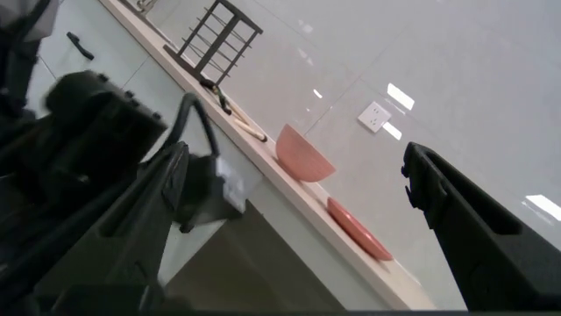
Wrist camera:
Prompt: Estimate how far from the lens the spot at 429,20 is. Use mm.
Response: 985

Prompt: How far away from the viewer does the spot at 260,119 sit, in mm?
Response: 1181

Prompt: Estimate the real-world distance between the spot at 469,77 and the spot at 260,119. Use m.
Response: 0.751

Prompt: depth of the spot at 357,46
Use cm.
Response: 106.9

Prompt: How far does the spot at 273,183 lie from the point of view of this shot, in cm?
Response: 47.0

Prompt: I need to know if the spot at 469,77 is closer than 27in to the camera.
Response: No

